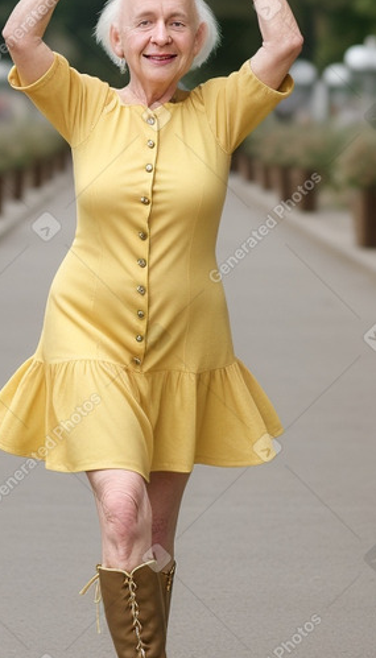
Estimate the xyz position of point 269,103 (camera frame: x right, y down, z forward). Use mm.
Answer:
(209, -578, 4613)

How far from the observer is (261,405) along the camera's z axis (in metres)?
4.91

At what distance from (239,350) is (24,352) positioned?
1637 mm

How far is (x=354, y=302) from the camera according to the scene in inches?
684

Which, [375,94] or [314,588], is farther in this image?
[375,94]

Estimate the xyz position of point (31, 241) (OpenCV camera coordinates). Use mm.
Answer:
(-2235, -1239, 25599)

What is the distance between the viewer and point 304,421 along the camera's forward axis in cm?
1038

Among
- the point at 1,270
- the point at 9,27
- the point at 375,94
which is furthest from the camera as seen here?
the point at 375,94

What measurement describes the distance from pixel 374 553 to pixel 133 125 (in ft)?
9.69

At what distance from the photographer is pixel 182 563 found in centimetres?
685

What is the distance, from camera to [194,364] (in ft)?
15.2

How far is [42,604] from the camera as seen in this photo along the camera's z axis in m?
6.16

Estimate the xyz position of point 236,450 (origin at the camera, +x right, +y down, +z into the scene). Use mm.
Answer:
(129, 321, 4760)

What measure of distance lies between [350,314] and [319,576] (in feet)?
32.1

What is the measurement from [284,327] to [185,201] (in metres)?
10.7

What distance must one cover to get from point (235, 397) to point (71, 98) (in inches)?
35.0

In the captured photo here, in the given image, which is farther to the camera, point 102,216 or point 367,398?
point 367,398

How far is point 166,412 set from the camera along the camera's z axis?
463 cm

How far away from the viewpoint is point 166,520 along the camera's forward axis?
4765mm

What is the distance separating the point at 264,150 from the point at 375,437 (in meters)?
27.0

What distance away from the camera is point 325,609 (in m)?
6.14

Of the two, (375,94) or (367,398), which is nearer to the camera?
(367,398)

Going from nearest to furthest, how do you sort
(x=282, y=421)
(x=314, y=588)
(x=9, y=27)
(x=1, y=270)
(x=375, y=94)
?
(x=9, y=27) → (x=314, y=588) → (x=282, y=421) → (x=1, y=270) → (x=375, y=94)
